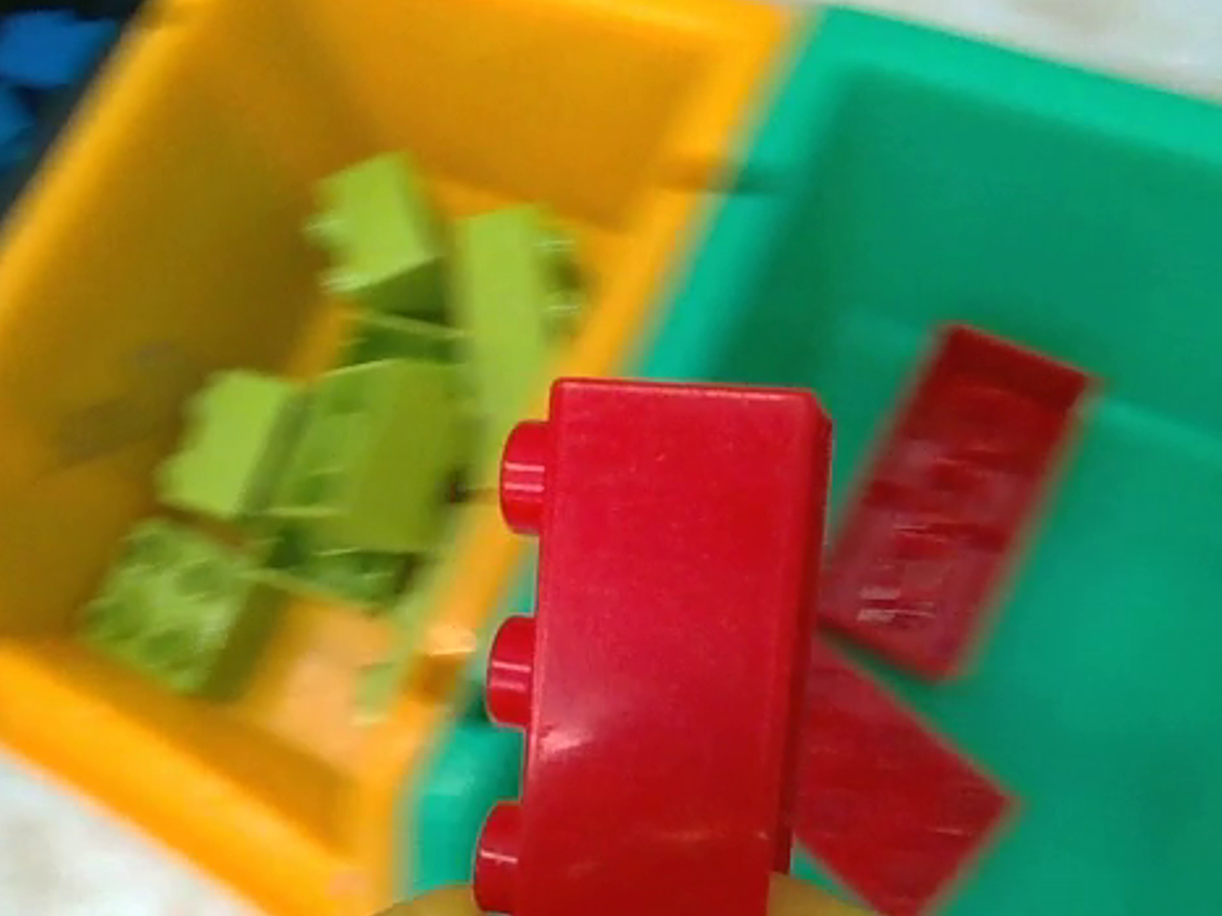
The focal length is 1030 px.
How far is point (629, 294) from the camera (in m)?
0.158
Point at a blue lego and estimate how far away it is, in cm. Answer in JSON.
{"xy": [37, 48], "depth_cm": 26.7}
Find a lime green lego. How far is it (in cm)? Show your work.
Position in the image: (181, 611)
Edge pixels: (111, 569), (259, 649)
Apparent size = √((259 - 111)² + (649 - 569)²) = 168 px
Real size ≈ 3.7 cm
Depth = focal length × real size / apparent size = 1030 × 3.7 / 168 = 22.7 cm
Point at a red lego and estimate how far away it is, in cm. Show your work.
Position in the image: (671, 503)
Edge pixels: (527, 773), (788, 790)
Apparent size = √((788 - 527)² + (790 - 773)²) = 262 px
Real size ≈ 1.8 cm
Depth = focal length × real size / apparent size = 1030 × 1.8 / 262 = 7.1 cm
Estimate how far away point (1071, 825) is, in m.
0.192
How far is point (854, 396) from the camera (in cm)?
22.3
